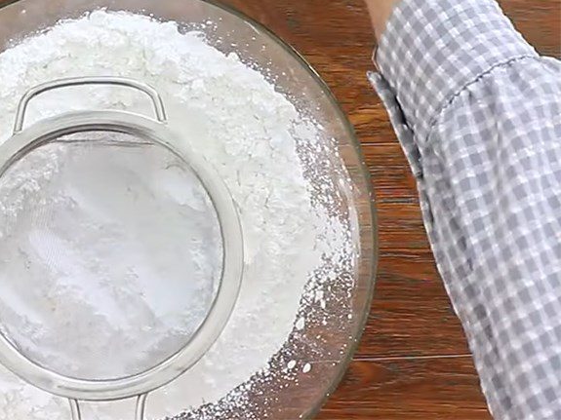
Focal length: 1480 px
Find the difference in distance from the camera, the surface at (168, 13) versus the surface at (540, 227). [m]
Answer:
0.162 meters
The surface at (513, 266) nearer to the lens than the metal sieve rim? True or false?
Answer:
true
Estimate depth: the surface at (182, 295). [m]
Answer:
0.800 meters
